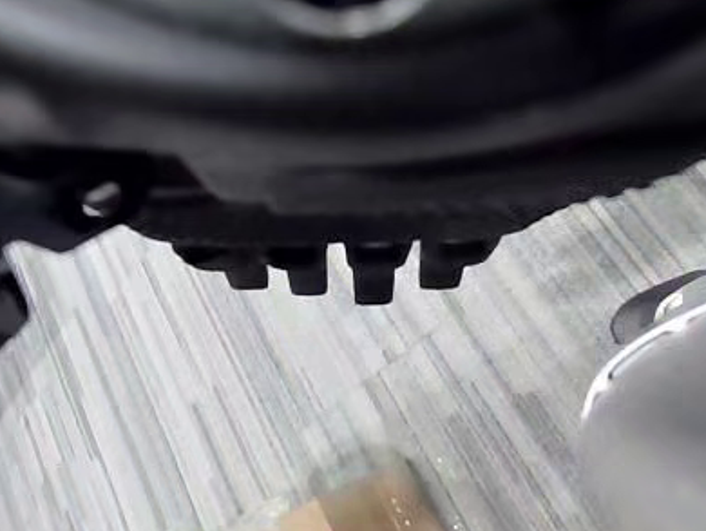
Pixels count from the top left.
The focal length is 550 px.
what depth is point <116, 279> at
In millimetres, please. 1123 millimeters.
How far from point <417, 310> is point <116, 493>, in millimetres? 933 millimeters.
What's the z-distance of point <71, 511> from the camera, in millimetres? 1344 millimeters.
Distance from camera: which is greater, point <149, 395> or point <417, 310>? Point <149, 395>.
